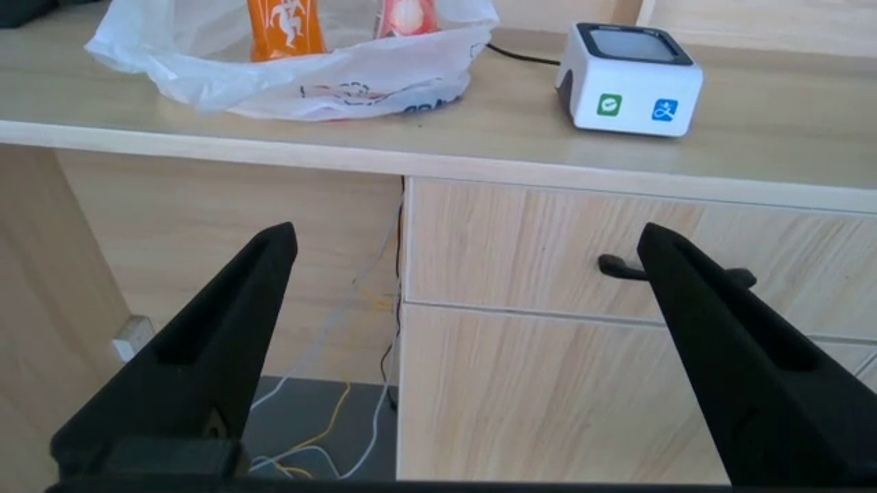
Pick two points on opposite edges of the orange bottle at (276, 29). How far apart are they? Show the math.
Physical span ≈ 5.5 cm
Endpoints: (252, 31), (319, 27)
Span in pixels = √((319 - 252)² + (31 - 27)²) = 67 px
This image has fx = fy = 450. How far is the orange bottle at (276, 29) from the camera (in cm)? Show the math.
Distance = focal length × physical span / span in pixels = 450 × 5.5 / 67 = 36.9 cm
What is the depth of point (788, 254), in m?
0.366
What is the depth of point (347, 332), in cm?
109.7
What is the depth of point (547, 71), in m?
0.507
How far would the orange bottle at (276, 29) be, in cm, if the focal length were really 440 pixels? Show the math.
Distance = focal length × physical span / span in pixels = 440 × 5.5 / 67 = 36.1 cm
